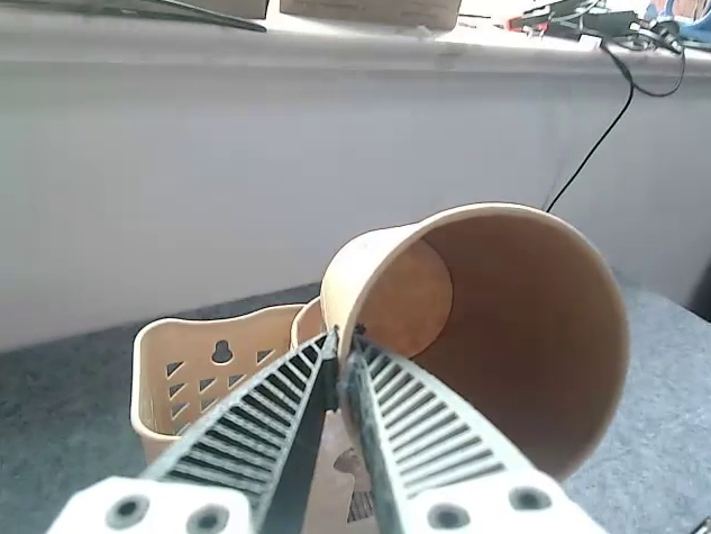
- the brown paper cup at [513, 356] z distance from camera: 0.174 m
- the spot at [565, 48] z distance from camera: 0.586 m
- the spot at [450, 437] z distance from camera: 0.090 m
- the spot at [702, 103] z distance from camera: 0.786 m
